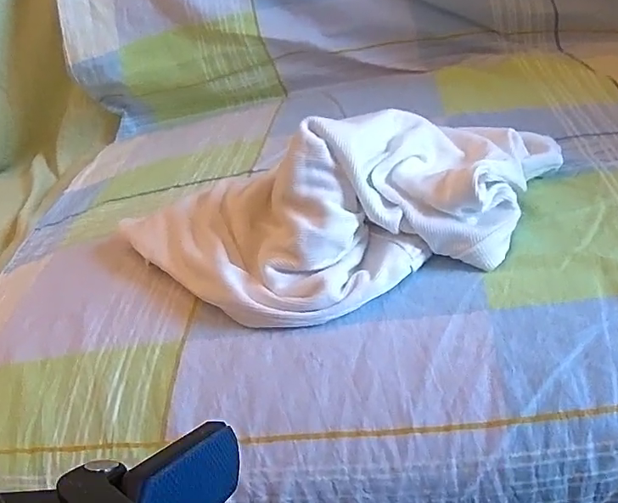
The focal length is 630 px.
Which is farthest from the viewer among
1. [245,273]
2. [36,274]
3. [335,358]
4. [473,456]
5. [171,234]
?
[36,274]

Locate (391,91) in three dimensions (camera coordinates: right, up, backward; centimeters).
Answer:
(8.3, 16.8, -64.8)

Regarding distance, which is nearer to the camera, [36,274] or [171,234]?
[171,234]

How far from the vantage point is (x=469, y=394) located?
0.29 m

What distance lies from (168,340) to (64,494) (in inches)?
11.25

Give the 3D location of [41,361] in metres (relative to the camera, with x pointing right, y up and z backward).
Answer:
(-0.177, -0.067, -0.385)

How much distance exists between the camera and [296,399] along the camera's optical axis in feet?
1.01

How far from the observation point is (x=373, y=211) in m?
0.34

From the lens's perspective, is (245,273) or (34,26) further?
(34,26)

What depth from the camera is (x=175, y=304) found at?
393mm

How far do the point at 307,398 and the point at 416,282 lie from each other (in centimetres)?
9.3

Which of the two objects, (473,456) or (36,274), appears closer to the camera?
(473,456)

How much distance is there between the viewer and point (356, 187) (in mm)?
341

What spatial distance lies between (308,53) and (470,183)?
40.9 cm

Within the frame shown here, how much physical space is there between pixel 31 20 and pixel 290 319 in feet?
1.98

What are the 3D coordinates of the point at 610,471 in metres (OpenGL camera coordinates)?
(0.137, -0.102, -0.257)

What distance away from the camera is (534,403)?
0.27 meters

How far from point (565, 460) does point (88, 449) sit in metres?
0.24

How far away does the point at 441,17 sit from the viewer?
2.216 ft

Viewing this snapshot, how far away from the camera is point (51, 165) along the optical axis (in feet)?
2.64

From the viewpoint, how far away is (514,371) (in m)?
0.29

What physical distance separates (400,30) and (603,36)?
0.812 feet

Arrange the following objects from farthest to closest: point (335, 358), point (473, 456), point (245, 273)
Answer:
point (245, 273) > point (335, 358) > point (473, 456)
